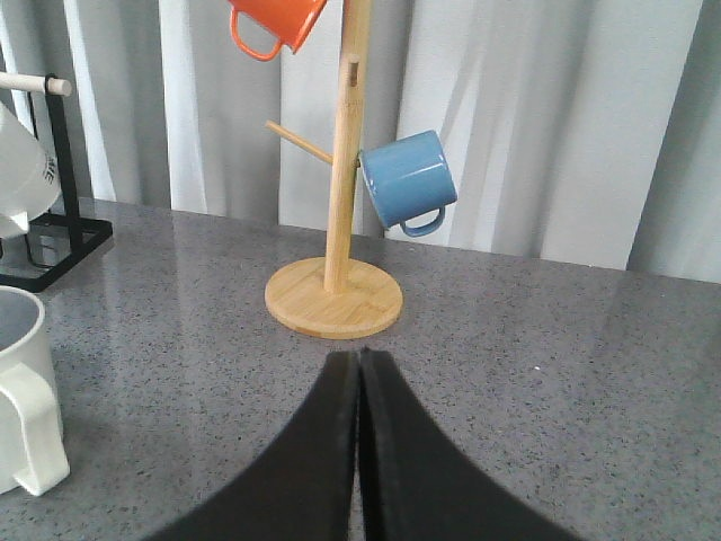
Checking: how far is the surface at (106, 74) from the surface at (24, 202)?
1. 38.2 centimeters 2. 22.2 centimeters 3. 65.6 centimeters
2
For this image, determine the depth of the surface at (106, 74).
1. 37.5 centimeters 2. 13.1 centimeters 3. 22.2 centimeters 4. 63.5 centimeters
4
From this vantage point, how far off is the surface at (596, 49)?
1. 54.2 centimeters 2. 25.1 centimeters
1
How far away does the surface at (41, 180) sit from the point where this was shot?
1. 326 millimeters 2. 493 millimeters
2
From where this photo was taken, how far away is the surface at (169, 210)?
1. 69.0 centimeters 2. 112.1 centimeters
1
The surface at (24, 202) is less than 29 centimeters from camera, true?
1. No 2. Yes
1
